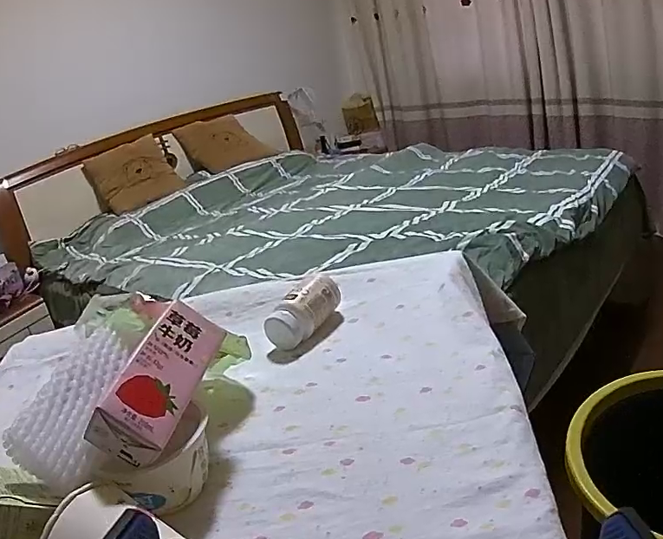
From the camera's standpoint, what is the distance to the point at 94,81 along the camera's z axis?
2461 millimetres

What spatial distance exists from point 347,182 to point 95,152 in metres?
1.29

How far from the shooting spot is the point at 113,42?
2513 millimetres

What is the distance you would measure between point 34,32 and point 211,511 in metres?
2.73

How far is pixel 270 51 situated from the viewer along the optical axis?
10.720 ft

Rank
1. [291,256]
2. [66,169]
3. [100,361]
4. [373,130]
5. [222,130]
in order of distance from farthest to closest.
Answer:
[373,130] → [222,130] → [66,169] → [291,256] → [100,361]

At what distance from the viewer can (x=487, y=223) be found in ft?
4.27

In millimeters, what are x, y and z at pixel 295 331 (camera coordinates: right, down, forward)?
(-35, 59, 513)

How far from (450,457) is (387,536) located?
0.08 m

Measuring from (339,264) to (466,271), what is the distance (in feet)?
2.29

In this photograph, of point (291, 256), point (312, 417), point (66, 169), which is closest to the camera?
point (312, 417)

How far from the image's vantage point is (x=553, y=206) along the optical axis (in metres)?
1.36

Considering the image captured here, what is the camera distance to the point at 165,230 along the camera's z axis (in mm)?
2177

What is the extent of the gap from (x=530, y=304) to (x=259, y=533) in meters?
0.99

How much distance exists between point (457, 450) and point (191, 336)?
0.657 feet

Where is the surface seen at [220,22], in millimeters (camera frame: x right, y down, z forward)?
(-690, -1534, 2975)

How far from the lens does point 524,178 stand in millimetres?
1790

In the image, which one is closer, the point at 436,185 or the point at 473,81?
the point at 436,185

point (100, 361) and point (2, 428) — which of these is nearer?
point (100, 361)

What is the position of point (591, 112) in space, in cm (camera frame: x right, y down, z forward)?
(142.5, -94.7, 267.4)

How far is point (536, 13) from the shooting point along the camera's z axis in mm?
2676

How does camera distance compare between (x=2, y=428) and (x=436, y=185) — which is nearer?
(x=2, y=428)

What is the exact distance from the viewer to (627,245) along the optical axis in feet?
5.82
